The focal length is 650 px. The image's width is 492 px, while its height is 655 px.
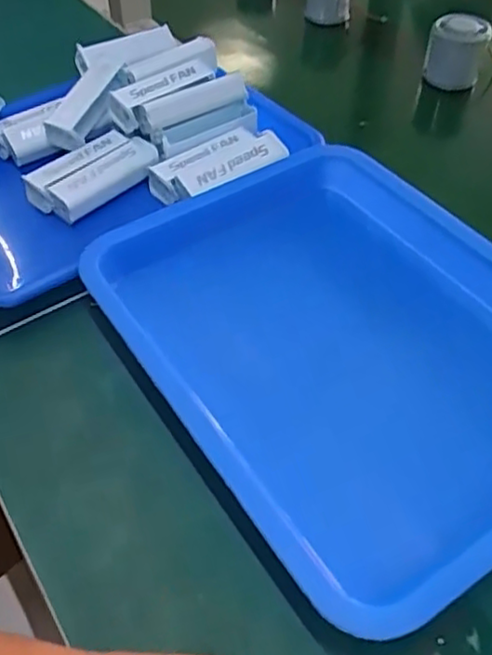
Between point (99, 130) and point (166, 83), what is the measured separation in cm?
7.5

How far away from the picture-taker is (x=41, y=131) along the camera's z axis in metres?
0.585

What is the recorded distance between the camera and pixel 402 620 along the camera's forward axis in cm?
31.9

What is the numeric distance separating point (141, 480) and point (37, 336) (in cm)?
14.8

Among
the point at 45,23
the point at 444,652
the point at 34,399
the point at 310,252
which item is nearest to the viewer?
the point at 444,652

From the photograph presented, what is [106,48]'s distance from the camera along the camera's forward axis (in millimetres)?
624

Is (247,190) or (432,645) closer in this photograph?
(432,645)

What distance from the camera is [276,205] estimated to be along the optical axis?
1.737 ft

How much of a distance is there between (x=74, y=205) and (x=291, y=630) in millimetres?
362

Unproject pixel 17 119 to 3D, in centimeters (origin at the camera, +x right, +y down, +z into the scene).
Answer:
(-22.0, -20.0, 60.9)

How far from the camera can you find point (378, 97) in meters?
1.114

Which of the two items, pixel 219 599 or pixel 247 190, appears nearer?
pixel 219 599

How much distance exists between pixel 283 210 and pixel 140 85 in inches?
7.23

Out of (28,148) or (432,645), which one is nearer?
(432,645)

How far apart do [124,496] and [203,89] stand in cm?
37.5

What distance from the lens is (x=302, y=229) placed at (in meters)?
0.536

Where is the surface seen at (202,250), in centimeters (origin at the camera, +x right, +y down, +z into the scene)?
(-3.6, -6.3, 52.7)

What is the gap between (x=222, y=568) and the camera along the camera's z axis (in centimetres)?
36.2

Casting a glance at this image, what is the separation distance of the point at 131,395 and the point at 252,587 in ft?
0.494

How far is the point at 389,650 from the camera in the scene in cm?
33.7

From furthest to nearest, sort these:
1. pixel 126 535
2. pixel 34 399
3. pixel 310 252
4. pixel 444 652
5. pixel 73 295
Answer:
pixel 310 252 > pixel 73 295 > pixel 34 399 > pixel 126 535 > pixel 444 652

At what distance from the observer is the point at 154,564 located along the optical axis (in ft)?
1.197

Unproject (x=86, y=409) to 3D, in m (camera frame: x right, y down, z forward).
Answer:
(-0.108, 0.055, 0.434)
